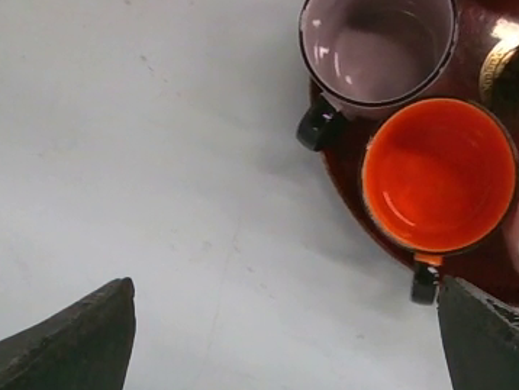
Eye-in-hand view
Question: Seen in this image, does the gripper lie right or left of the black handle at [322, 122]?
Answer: left

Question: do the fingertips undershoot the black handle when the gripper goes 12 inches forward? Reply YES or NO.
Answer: NO.

